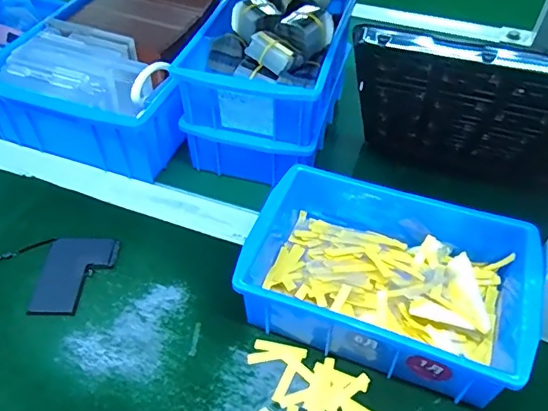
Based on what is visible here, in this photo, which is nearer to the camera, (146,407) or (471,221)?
(146,407)

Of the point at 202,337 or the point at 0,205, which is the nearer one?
the point at 202,337

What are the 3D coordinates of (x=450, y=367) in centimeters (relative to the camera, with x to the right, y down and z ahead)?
(11.3, 10.4, 32.3)

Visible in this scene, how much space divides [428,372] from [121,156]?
13.31 inches

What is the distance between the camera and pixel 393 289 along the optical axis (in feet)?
1.290

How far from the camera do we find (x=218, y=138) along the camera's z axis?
1.552 ft

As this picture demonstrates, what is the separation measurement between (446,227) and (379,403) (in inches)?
5.90

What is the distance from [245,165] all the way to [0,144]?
277 millimetres

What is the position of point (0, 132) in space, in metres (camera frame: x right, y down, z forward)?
(-0.304, -0.081, 0.548)

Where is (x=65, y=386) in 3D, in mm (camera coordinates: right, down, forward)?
(-153, 132, 362)

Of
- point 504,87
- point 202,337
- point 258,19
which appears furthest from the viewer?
point 258,19

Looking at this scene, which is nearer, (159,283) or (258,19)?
(159,283)

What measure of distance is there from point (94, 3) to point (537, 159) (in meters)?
0.541

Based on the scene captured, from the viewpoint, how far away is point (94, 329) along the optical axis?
0.392 meters

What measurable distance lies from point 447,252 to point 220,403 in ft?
0.714

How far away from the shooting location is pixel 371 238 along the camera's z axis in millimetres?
430

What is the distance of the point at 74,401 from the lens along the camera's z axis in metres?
0.354

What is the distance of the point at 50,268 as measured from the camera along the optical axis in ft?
1.399

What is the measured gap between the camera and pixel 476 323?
1.205 ft

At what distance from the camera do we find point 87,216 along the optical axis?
467 millimetres

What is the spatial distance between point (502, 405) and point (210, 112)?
33.0 cm

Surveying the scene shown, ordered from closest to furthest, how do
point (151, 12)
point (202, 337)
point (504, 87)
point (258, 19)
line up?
point (504, 87)
point (202, 337)
point (258, 19)
point (151, 12)

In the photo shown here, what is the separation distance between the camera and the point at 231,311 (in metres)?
0.405
